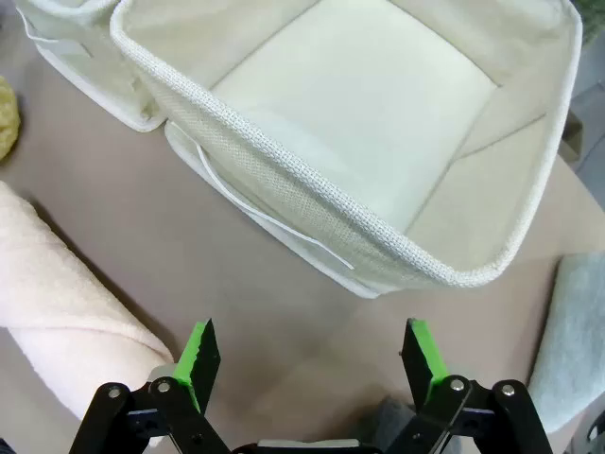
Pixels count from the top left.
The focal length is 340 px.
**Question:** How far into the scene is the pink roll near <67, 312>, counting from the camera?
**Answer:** Roughly 16.1 centimeters

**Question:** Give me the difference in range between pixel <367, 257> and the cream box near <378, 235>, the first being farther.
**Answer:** Roughly 3.4 centimeters

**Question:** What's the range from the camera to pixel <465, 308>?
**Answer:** Roughly 26.7 centimeters

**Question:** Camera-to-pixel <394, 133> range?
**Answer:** Roughly 27.8 centimeters

